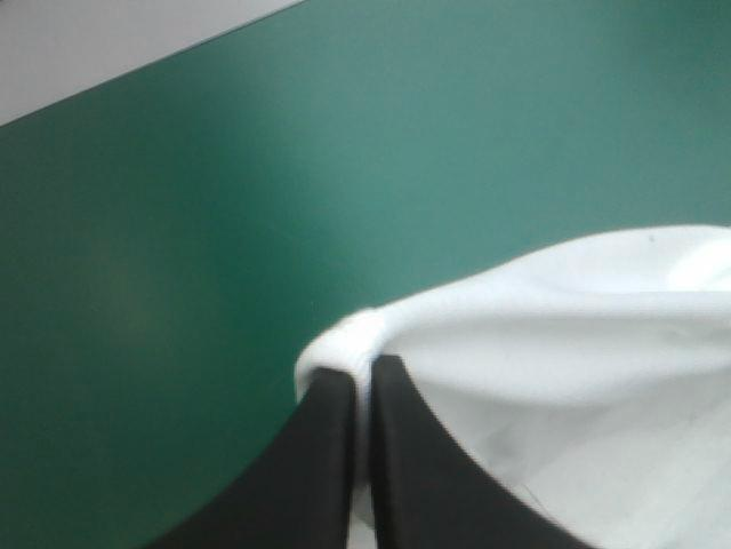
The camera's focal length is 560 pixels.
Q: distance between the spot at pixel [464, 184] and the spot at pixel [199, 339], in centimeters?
24.6 cm
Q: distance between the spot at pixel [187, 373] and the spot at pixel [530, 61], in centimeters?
38.9 cm
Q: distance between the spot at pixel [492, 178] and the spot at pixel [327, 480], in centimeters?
41.3 cm
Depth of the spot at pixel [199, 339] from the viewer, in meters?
0.447 m
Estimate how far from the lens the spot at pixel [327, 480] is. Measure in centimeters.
7.2 cm
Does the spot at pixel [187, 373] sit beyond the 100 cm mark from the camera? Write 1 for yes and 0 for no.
0
